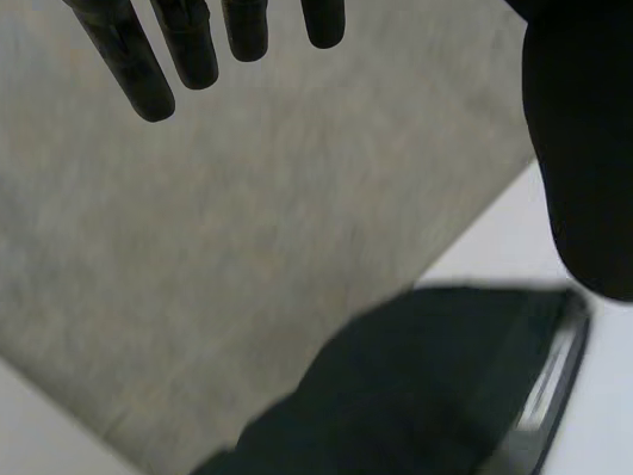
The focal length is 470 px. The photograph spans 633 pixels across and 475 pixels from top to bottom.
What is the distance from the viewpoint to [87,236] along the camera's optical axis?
19.86 inches

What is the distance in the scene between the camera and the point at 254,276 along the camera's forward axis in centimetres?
54.8

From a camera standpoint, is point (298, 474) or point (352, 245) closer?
point (298, 474)

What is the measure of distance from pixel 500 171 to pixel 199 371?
45.0 cm

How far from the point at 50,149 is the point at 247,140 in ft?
0.66

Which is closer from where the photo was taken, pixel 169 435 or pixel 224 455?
pixel 224 455

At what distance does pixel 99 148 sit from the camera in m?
0.50

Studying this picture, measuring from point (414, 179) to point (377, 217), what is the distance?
0.222 feet

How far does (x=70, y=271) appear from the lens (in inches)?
19.87

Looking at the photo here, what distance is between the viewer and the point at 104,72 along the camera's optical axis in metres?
0.49

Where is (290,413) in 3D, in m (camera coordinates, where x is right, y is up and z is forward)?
(-0.024, -0.161, 0.433)

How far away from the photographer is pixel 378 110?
0.56m

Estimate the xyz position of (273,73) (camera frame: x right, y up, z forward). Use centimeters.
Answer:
(-4.8, 18.7, 52.9)

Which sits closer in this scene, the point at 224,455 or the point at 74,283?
the point at 224,455

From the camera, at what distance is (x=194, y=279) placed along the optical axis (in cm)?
53.3

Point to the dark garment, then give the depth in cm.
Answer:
[433,412], 33.8 cm

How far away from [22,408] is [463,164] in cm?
55.3

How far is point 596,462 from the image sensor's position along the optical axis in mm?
247
